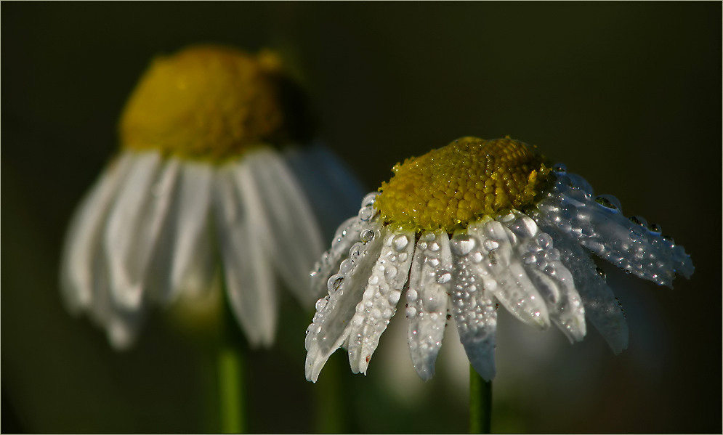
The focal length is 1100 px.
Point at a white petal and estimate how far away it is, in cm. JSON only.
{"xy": [245, 252], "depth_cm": 6.6}
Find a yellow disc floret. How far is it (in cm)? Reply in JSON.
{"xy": [461, 184], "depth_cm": 4.9}
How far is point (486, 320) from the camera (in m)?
0.05
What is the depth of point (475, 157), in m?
0.05
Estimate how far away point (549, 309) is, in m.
0.05
